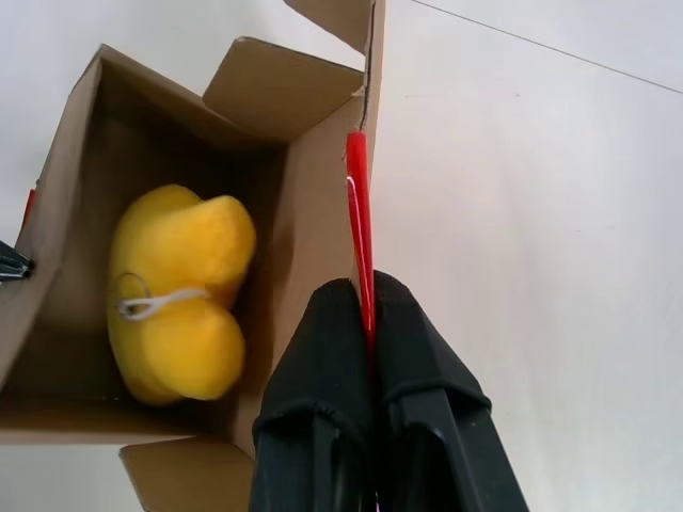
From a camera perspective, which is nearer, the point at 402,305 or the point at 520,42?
the point at 402,305

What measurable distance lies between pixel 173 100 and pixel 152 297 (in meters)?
0.082

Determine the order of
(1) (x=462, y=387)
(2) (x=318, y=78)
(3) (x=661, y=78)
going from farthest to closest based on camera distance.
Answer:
1. (3) (x=661, y=78)
2. (2) (x=318, y=78)
3. (1) (x=462, y=387)

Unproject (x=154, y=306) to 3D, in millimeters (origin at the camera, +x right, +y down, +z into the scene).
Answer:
(-66, 18, 154)

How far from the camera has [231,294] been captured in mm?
168

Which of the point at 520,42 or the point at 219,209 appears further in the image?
the point at 520,42

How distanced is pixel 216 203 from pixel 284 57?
0.061 meters

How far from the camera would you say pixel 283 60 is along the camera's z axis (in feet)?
0.457

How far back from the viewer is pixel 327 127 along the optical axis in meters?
0.160

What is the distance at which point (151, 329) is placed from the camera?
15.5 centimetres

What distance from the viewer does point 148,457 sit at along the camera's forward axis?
0.135m

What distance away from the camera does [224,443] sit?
6.30 inches

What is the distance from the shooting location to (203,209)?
16.6 cm

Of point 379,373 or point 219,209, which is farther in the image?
point 219,209

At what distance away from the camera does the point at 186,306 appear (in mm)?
156

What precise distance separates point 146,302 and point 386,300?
4.46 inches

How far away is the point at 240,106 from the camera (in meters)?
0.167

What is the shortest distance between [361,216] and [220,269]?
9.9 centimetres

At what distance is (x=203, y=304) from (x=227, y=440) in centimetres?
5.4

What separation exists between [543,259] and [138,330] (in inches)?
8.22

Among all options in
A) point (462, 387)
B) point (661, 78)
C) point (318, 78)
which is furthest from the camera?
point (661, 78)

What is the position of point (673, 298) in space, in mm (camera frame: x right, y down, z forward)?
(183, 23, 226)

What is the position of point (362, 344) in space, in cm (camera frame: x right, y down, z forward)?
(0.4, 1.4, 6.5)
